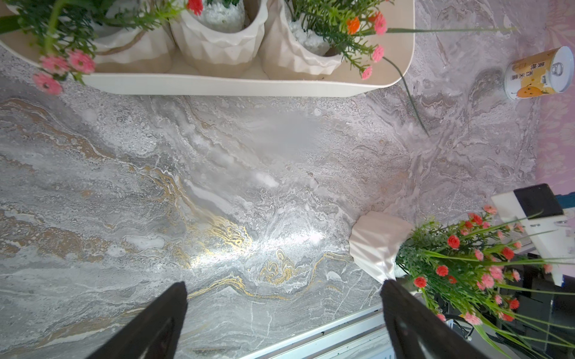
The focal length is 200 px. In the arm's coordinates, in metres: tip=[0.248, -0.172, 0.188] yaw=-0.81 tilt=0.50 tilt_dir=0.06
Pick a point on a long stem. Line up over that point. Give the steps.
Long stem: pixel (402, 74)
Spot straight below the gripper: (240, 205)
Offset right in the picture ≈ 0.175 m
Offset up in the picture ≈ 0.147 m
Picture right, in the arm's axes = (cos(yaw), sin(yaw)) = (cos(-0.81), sin(-0.81)) = (0.689, -0.724)
Picture up, in the arm's axes = (-sin(yaw), cos(yaw)) = (0.724, 0.689)
Move = offset right × picture right + offset up × picture up = 0.175 × (0.689, -0.724) + 0.147 × (0.724, 0.689) = (0.227, -0.025) m
New position = tip + move = (0.248, -0.172) + (0.227, -0.025) = (0.475, -0.197) m
Distance to move = √(0.227² + (-0.025)²) = 0.228 m
Lined up already (within 0.02 m)? 0.228 ≥ 0.02, so no
